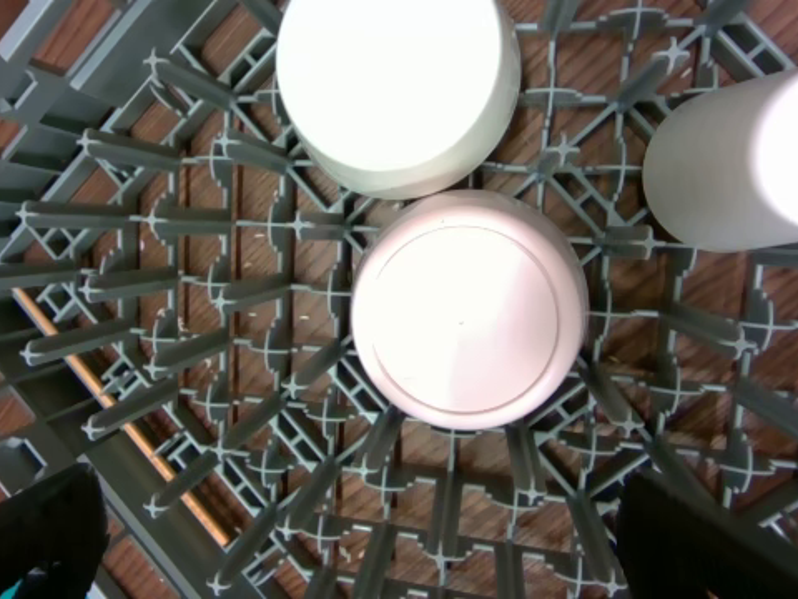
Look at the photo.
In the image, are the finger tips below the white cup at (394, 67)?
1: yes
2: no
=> 1
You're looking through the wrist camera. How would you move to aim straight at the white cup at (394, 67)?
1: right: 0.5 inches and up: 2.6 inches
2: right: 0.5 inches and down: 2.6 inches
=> 1
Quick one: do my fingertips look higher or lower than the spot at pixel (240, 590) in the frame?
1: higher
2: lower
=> 1
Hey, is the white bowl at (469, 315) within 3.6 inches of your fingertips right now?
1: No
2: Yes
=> 1
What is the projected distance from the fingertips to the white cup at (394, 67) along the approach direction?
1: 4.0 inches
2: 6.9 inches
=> 2
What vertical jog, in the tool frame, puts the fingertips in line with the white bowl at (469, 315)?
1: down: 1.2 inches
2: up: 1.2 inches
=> 1
